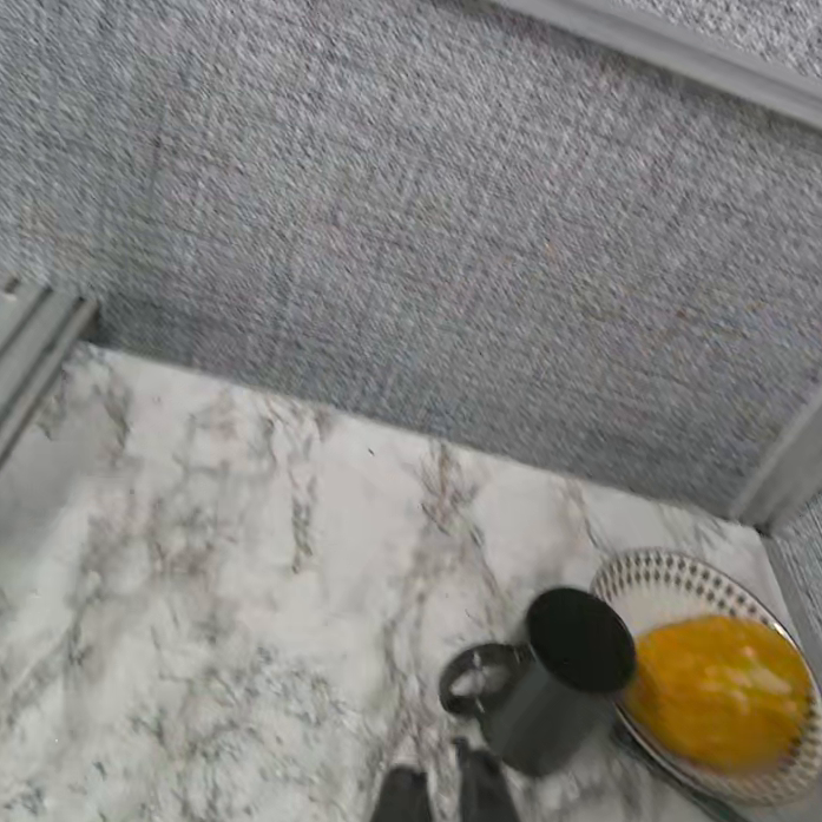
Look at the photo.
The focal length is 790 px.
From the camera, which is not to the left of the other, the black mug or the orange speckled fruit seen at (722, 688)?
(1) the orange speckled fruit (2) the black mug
1
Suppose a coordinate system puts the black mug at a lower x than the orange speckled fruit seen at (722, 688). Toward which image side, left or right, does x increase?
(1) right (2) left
1
